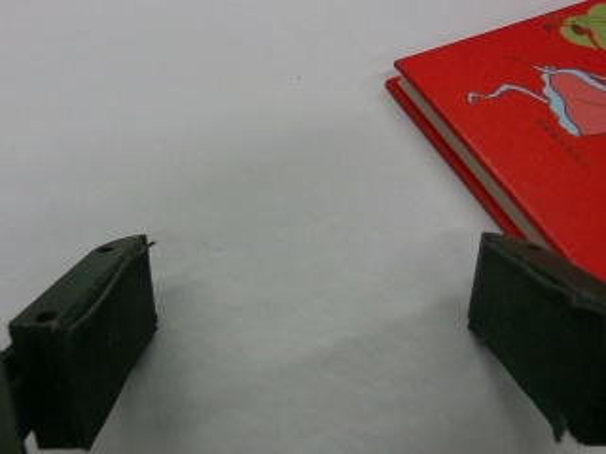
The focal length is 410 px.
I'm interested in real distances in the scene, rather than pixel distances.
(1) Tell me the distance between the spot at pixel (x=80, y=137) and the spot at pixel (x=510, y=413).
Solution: 14.1 centimetres
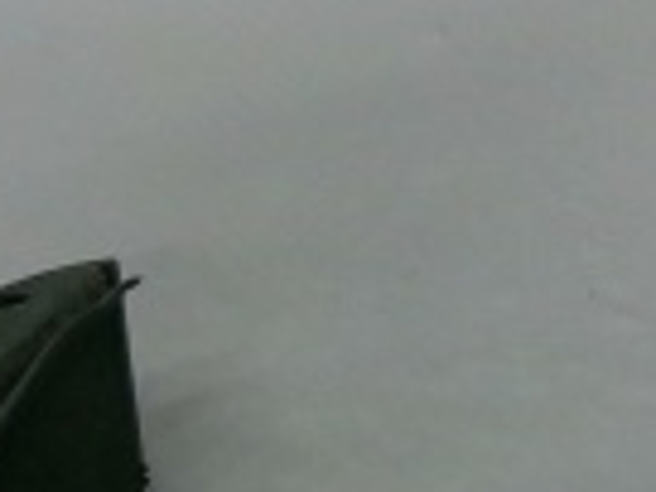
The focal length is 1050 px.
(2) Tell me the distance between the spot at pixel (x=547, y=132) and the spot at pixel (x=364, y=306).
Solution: 3.0 centimetres
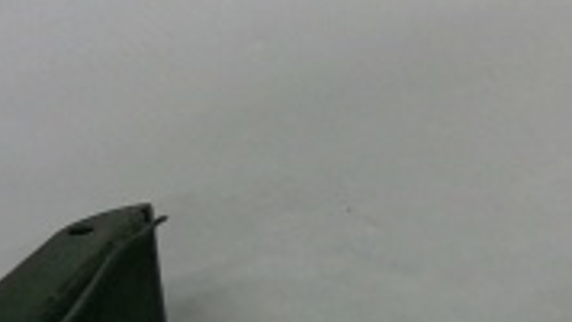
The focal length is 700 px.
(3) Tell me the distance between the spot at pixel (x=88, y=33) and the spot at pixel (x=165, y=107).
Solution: 2.4 centimetres
